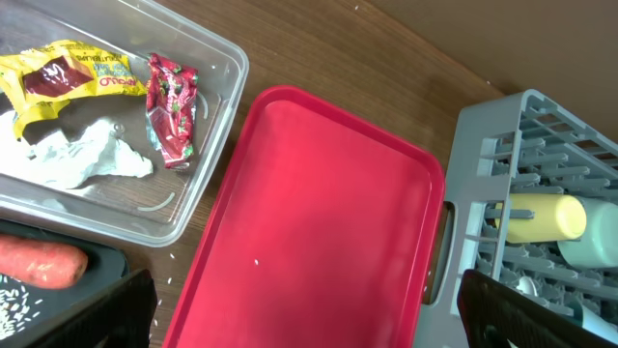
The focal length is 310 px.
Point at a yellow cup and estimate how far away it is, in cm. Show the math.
Position in the image: (556, 223)
Edges: (546, 194), (546, 241)
Size in the image = 241 - 194 = 47 px
Actual size ~ 6.2 cm
Distance = focal length * actual size / size in the image = 310 * 6.2 / 47 = 40.9 cm
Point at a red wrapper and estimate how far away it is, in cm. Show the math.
Position in the image: (172, 83)
Edges: (166, 167), (173, 62)
Size in the image = sqrt((173 - 166)**2 + (167 - 62)**2) = 105 px
Actual size ~ 10.9 cm
Distance = focal length * actual size / size in the image = 310 * 10.9 / 105 = 32.2 cm
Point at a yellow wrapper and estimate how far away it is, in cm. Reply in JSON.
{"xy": [61, 72], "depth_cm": 26.7}
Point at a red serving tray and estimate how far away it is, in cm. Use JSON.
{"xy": [307, 272], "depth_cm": 38.1}
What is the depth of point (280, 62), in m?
0.401
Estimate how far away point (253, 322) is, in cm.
35.0
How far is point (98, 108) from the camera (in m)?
0.317
